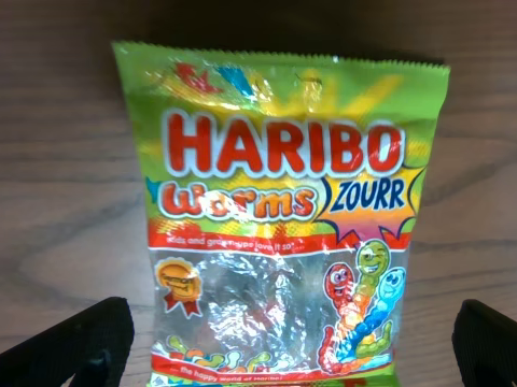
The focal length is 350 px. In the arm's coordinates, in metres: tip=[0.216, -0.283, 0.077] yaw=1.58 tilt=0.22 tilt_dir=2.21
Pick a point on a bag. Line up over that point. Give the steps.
Bag: pixel (281, 204)
Where the gripper would land: (263, 228)
Offset right in the image ~ 0.007 m
Offset up in the image ~ 0.011 m
Image right, in the arm's axes = (cos(yaw), sin(yaw)) = (cos(1.58), sin(1.58)) = (-0.009, 1.000)
Image up, in the arm's axes = (-sin(yaw), cos(yaw)) = (-1.000, -0.009)
Move = offset right * image right + offset up * image up = 0.007 * (-0.009, 1.000) + 0.011 * (-1.000, -0.009) = (-0.011, 0.007) m
Goal = tip + move = (0.216, -0.283) + (-0.011, 0.007) = (0.205, -0.276) m
Length of the move = sqrt((-0.011)**2 + 0.007**2) = 0.013 m
Already lined up (within 0.02 m)? 0.013 < 0.02, so yes
